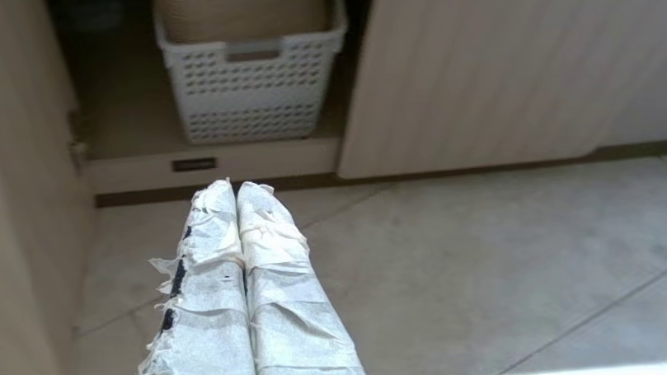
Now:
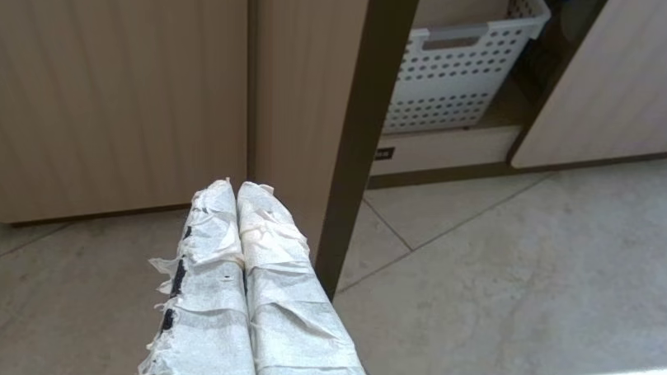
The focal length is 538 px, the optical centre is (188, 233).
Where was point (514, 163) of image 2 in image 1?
[341, 174]
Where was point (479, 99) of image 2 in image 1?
[305, 110]
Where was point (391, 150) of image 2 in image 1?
[212, 160]
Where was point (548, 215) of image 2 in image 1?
[377, 226]
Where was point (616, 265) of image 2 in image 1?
[430, 278]
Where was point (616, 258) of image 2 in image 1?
[432, 270]
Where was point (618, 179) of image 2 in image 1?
[453, 191]
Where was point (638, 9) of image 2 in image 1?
[405, 28]
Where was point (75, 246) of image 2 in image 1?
out of view
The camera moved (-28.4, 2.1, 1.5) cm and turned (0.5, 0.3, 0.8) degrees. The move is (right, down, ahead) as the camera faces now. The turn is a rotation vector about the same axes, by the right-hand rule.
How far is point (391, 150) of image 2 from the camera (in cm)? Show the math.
Same point in image 1: (212, 160)
Lens distortion: small
With the camera's turn undone = (212, 160) rotated by (-0.5, -0.3, -0.8) degrees = (208, 164)
Disparity in x = 208 − 391 = -183 px
Pixels from centre = 208 − 188 = 20 px
Depth = (focal length × move right − pixels from centre × move ahead) / disparity = (538 × (-28.4) − 20 × 1.5) / (-183) = (-15279.2 − 30) / (-183) = -15309.2 / (-183) = 83.7 cm
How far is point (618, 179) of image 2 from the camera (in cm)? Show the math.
Same point in image 1: (453, 191)
Lens distortion: too large to triangulate
Estimated depth ≈ 89.6 cm
